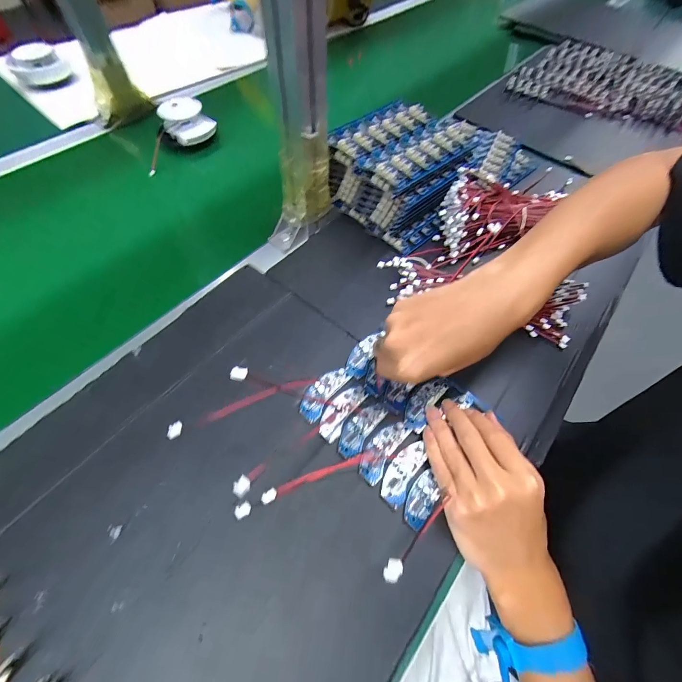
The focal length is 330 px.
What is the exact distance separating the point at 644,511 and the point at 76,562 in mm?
474

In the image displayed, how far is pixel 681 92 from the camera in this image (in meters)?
0.669

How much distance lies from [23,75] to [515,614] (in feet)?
3.553

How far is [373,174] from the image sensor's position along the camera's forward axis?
0.392 metres

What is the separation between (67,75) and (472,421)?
94.3 centimetres

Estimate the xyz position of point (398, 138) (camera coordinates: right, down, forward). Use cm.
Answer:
(7.4, -26.0, 42.6)

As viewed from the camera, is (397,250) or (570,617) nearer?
(570,617)

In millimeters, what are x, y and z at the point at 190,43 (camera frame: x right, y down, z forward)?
(-412, -813, 905)

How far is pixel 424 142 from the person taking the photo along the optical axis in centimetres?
41.8

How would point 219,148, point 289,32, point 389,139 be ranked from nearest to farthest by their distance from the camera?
1. point 289,32
2. point 389,139
3. point 219,148

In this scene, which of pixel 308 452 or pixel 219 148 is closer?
pixel 308 452

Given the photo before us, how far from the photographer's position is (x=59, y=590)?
0.824 feet

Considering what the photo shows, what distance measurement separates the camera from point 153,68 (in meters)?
0.990

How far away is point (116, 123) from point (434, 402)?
0.719m

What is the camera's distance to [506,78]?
2.277 ft

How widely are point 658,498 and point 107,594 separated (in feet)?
1.485

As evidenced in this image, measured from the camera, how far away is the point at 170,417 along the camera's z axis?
1.035 ft

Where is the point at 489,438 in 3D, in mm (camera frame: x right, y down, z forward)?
(124, 81, 275)

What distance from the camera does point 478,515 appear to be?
0.249 meters

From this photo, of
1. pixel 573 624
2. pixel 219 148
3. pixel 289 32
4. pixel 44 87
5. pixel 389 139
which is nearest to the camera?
pixel 573 624

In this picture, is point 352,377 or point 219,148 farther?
point 219,148

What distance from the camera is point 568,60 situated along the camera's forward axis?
740mm

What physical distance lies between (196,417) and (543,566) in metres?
0.316
